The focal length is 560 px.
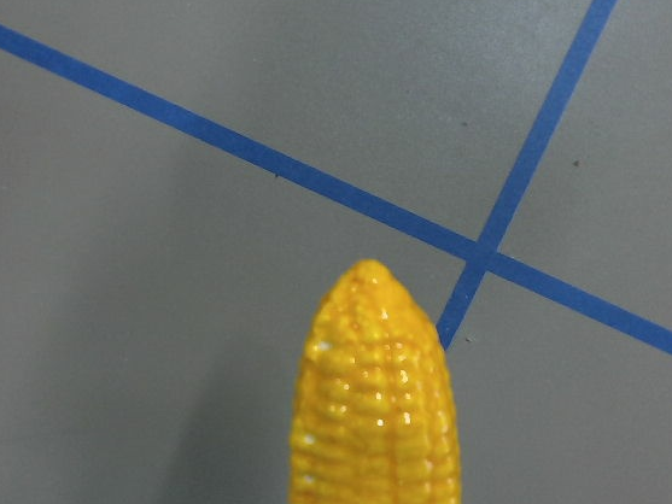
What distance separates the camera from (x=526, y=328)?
0.872ft

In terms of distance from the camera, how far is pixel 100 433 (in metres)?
0.265

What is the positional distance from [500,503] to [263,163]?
198 mm

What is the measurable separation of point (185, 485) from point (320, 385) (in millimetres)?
179

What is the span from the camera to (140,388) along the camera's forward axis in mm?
264

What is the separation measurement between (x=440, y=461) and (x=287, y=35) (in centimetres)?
20.3

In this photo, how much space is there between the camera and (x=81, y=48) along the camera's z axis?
25.5 cm

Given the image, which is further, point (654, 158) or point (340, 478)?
point (654, 158)

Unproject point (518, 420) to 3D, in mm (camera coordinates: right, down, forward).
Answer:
(87, 80, 268)

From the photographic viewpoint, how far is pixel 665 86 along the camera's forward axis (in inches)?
10.24

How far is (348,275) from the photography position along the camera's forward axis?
0.142 meters

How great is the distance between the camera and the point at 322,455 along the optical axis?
0.121 m

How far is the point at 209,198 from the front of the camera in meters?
0.260

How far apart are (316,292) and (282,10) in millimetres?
131

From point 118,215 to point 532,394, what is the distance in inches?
8.42

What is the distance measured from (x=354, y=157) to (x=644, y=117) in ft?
0.445

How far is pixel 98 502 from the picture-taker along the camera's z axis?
0.267 metres

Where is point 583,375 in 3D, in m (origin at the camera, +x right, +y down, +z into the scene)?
(0.118, 0.059, 0.268)

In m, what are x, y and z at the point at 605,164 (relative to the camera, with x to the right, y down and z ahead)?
(0.125, -0.041, 0.262)
